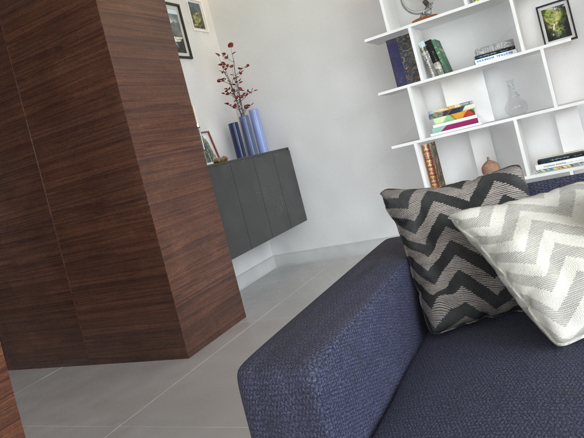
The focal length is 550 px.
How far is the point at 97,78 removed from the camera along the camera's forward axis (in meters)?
2.72

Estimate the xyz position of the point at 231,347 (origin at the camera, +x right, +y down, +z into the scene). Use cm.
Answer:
(-30, 63, 283)

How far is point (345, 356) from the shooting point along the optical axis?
1.09 metres

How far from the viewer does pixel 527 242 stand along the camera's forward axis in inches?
50.6

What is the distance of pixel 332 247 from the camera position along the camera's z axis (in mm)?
4265

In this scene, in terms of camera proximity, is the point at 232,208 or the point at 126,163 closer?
the point at 126,163

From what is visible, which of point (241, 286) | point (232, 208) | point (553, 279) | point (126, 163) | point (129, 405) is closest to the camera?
point (553, 279)

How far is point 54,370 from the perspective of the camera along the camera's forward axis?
3261mm

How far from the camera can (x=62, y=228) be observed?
10.0ft

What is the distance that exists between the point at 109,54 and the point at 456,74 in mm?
2079

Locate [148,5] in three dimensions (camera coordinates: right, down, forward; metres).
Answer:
(-0.80, -1.18, 2.96)

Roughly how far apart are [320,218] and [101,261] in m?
1.80

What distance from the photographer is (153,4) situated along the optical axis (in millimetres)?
2998

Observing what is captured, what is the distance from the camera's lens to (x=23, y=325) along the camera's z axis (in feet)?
11.0

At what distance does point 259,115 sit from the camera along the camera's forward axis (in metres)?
4.20

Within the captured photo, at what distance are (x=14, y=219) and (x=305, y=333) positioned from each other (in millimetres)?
2659

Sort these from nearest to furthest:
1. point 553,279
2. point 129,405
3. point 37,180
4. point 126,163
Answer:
point 553,279, point 129,405, point 126,163, point 37,180

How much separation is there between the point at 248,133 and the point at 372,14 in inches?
49.4

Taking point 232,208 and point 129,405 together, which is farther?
point 232,208

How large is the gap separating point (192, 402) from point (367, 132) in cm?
233

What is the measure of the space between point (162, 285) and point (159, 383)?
47cm

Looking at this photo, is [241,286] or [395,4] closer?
[395,4]

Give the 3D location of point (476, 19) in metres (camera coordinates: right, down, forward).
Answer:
(1.19, -1.29, 3.45)
